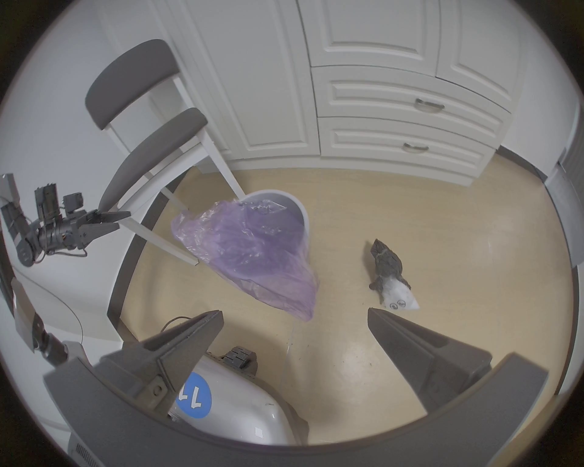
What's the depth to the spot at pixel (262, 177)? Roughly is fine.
about 79 centimetres
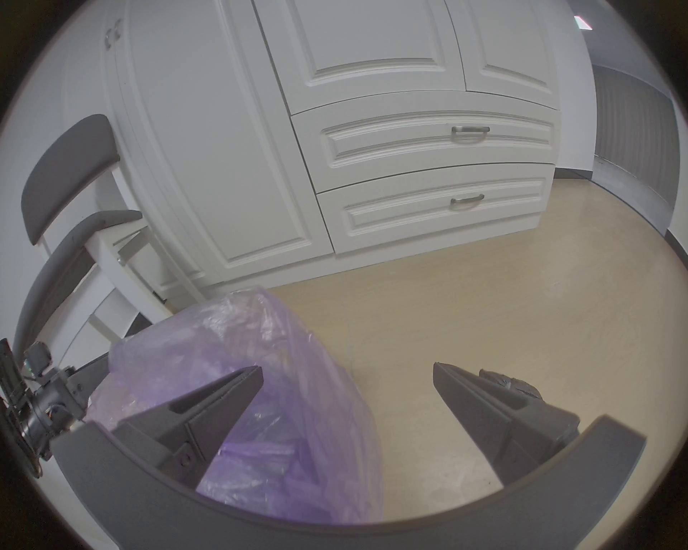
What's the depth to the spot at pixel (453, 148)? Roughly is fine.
about 34 centimetres
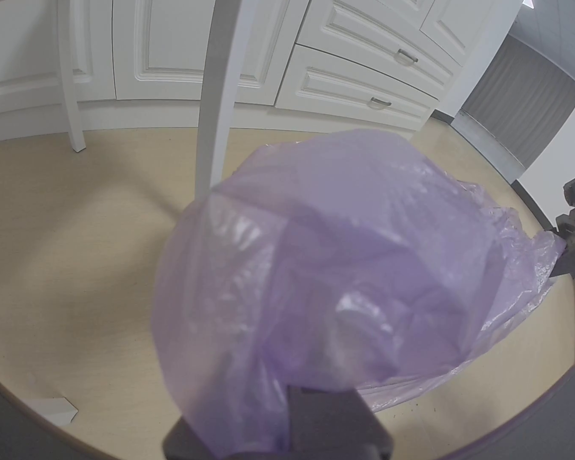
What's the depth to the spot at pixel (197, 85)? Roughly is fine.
about 41 centimetres
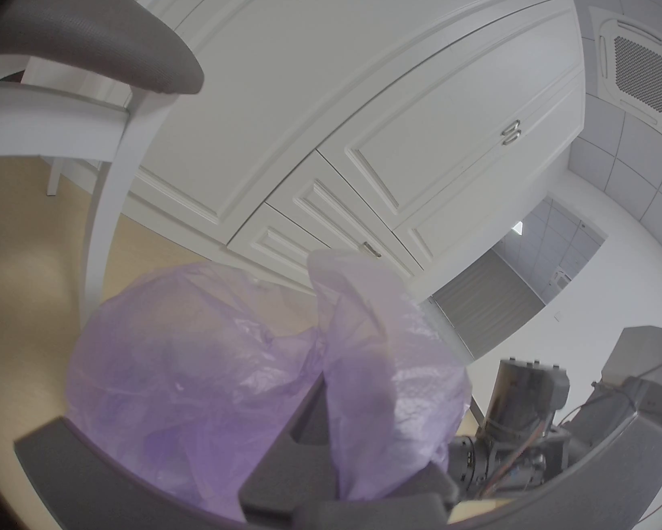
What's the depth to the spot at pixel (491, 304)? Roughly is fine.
about 457 centimetres
